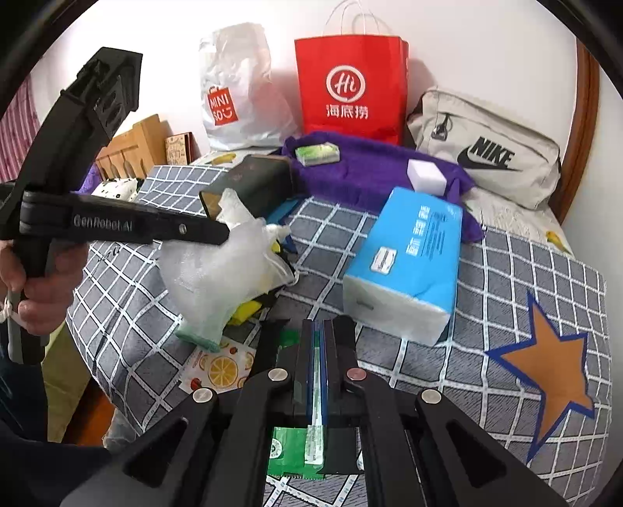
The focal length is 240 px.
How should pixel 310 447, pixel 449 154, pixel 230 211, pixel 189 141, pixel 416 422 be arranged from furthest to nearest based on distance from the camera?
1. pixel 189 141
2. pixel 449 154
3. pixel 230 211
4. pixel 310 447
5. pixel 416 422

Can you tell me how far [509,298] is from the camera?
0.683 feet

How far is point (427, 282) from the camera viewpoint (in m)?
0.164

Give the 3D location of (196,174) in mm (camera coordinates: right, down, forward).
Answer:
(-249, -189, 429)

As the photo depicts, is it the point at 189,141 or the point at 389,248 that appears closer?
the point at 389,248

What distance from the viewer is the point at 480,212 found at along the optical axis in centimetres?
32.1

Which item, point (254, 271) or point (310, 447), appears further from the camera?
point (254, 271)

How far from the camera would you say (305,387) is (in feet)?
0.247

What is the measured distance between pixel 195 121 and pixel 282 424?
99.9 centimetres

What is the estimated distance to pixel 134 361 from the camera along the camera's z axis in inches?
7.02

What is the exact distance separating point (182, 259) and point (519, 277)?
0.361m

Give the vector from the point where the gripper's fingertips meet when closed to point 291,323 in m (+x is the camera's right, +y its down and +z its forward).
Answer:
(-0.023, 0.016, 0.081)

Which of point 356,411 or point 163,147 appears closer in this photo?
point 356,411

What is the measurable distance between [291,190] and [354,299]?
22.7 cm

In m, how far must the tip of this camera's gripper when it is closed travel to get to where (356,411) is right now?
0.065

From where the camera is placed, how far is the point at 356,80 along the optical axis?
375 mm

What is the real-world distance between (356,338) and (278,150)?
0.380 m

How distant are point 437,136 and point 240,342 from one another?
1.566ft

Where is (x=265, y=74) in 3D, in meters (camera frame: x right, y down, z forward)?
(-0.116, -0.433, 0.407)

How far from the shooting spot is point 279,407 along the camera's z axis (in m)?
0.068

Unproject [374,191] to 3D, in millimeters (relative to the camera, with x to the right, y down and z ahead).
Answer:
(75, -96, 293)

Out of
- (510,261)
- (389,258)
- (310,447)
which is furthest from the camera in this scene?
(510,261)

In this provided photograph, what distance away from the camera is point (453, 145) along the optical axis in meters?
0.362

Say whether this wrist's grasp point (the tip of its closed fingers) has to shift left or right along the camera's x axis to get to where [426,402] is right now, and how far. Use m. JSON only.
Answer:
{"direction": "right", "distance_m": 0.034}

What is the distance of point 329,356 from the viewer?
0.292ft

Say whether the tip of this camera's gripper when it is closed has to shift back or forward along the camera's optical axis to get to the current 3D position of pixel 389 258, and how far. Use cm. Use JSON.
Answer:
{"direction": "forward", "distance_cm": 5.2}

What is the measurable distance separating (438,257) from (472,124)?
36.1cm
